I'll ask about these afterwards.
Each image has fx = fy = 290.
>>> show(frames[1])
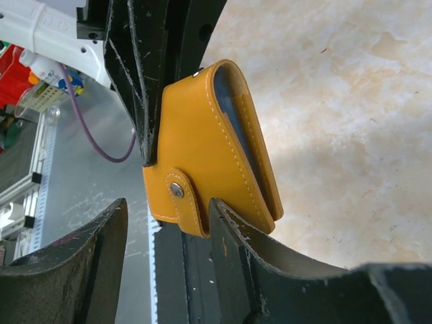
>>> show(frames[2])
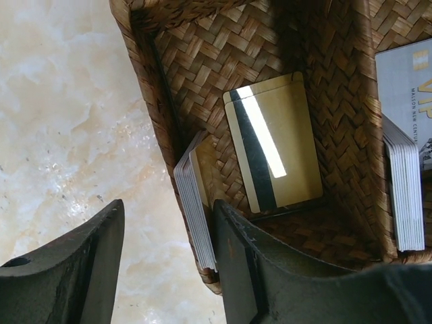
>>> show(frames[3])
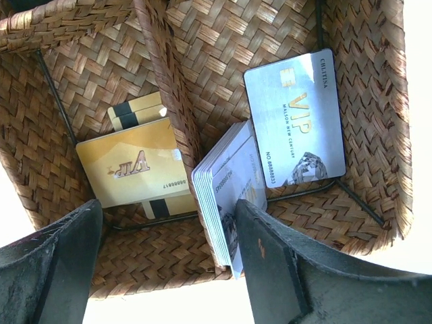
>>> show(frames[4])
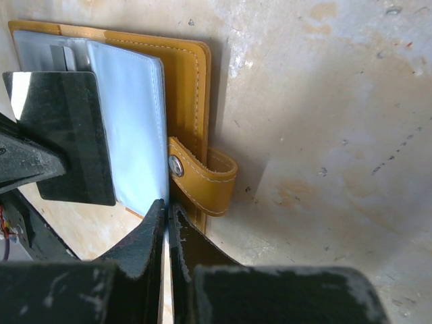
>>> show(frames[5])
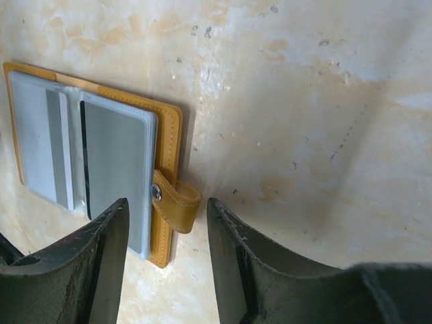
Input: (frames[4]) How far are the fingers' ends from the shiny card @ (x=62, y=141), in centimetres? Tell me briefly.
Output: Around 7.6 cm to the shiny card @ (x=62, y=141).
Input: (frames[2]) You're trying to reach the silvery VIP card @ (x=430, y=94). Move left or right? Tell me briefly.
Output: Right, I think.
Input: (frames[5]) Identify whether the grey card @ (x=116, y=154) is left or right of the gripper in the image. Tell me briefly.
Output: Left for the grey card @ (x=116, y=154).
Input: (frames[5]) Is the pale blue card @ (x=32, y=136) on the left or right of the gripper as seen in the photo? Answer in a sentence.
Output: For the pale blue card @ (x=32, y=136), it's left.
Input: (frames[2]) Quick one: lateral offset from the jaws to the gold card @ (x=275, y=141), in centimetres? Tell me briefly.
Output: Should be 7.2 cm to the right.
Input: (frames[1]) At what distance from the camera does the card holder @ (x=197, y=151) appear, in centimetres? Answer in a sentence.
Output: The depth is 14.1 cm.
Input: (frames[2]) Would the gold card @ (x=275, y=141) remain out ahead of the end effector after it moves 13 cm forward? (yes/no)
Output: No.
